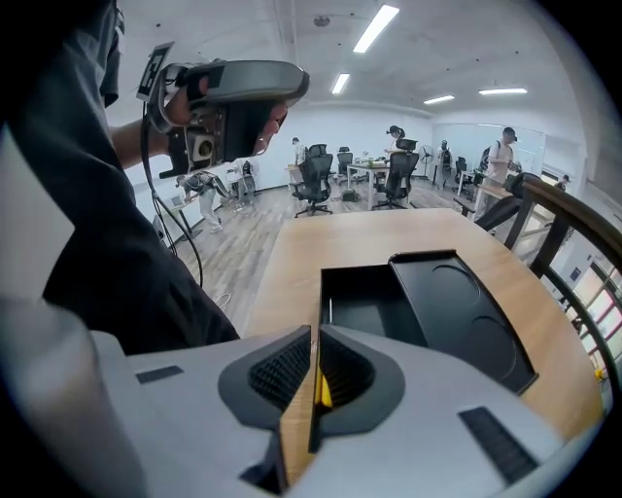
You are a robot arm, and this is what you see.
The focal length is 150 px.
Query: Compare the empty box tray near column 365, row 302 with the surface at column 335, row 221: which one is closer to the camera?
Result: The empty box tray near column 365, row 302 is the nearer one.
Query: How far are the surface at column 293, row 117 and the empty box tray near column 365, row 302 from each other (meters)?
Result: Close to 5.78 m.
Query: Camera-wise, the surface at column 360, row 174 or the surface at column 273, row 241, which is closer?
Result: The closer one is the surface at column 273, row 241.
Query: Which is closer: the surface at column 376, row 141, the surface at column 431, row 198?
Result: Pretty sure it's the surface at column 431, row 198.
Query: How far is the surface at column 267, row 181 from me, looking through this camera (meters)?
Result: Maybe 4.90 m.
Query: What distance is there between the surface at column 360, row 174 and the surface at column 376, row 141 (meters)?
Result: About 1.50 m, straight-line.
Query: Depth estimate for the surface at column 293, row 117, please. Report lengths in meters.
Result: 3.76 m or so.
